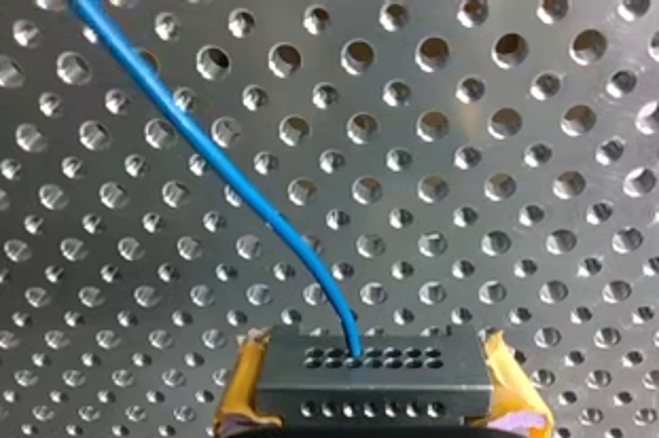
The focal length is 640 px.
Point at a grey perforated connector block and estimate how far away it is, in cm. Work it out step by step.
Pixel: (416, 384)
Opposite edges: (261, 376), (488, 376)
Apparent span = 488 - 261 = 227 px
True span ≈ 4.0 cm
Depth = focal length · true span / apparent span = 640 · 4.0 / 227 = 11.3 cm
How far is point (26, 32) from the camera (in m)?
0.175
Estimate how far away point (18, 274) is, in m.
0.224
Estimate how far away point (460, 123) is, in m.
0.182
